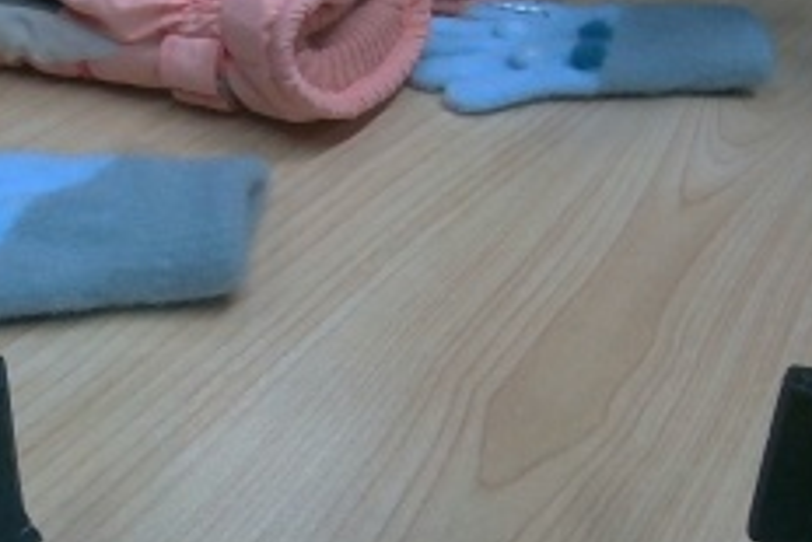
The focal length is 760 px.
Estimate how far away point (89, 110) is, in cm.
26.0
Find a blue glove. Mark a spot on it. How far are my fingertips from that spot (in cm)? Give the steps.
Where the fingertips would meet: at (384, 408), depth: about 11.2 cm
Blue glove: at (530, 50), depth: about 27.2 cm
Ahead = object depth - fingertip depth = 27.2 - 11.2 = 16.0 cm
Right of the fingertips: about 6.8 cm
Down from the fingertips: about -11.9 cm
Total distance = sqrt(ahead^2 + right^2 + down^2) = sqrt(16.0^2 + 6.8^2 + (-11.9)^2) = 21.1 cm
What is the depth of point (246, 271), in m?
0.198
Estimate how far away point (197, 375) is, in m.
0.170
